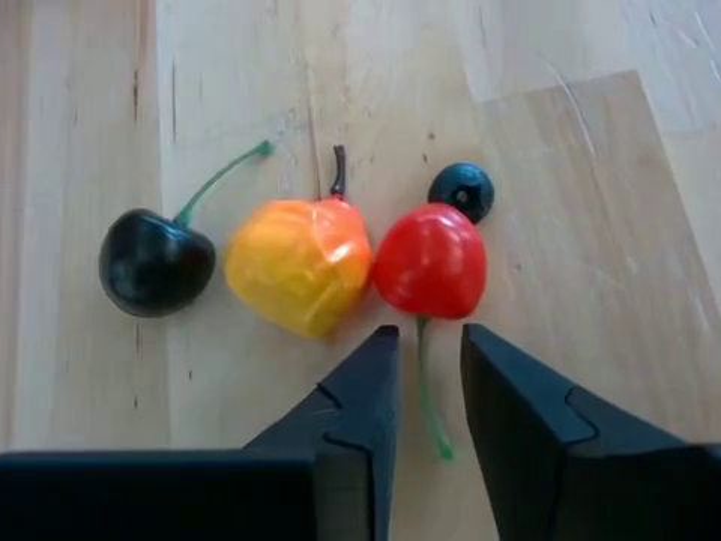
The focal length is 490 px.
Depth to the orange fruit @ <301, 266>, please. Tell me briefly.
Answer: About 9.8 centimetres from the camera.
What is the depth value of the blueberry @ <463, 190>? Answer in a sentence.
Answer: The depth is 11.3 centimetres.
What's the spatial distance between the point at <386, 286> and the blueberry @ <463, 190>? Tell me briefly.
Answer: Just about 3.0 centimetres.
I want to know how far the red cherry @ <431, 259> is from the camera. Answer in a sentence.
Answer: The camera is 9.9 centimetres from the red cherry @ <431, 259>.
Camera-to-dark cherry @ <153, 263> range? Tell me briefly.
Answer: 11.6 centimetres.
